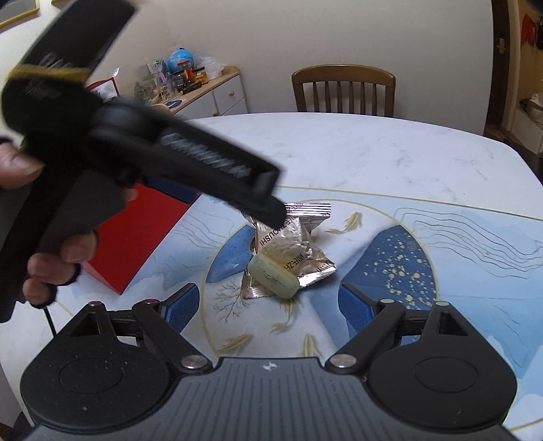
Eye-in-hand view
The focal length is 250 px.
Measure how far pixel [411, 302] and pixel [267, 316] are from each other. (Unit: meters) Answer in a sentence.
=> The 3D distance between pixel [411, 302] and pixel [267, 316] comes to 0.135 meters.
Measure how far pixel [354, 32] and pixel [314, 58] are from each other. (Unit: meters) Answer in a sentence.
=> The 3D distance between pixel [354, 32] and pixel [314, 58] comes to 0.232 meters.
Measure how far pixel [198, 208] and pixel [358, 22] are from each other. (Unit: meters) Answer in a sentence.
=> The 3D distance between pixel [198, 208] and pixel [358, 22] comes to 1.046 meters.
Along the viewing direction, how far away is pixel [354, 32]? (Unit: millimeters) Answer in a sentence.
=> Pixel [354, 32] sits 803 millimeters from the camera.
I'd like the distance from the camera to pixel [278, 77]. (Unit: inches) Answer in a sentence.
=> The z-distance from the camera to pixel [278, 77] is 42.1 inches.
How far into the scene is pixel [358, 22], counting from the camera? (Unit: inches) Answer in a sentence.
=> The z-distance from the camera to pixel [358, 22] is 30.2 inches.
